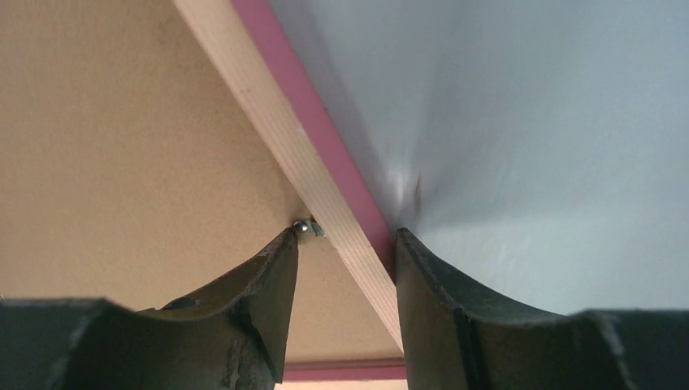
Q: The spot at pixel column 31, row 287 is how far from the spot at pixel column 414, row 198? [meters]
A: 0.297m
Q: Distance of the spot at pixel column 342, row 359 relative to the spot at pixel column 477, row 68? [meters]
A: 0.184m
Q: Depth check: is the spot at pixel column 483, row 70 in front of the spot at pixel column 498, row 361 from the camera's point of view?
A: No
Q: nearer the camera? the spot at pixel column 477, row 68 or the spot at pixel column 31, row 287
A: The spot at pixel column 477, row 68
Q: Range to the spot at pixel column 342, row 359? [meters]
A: 0.217m
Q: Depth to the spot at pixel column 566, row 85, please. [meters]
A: 0.102m
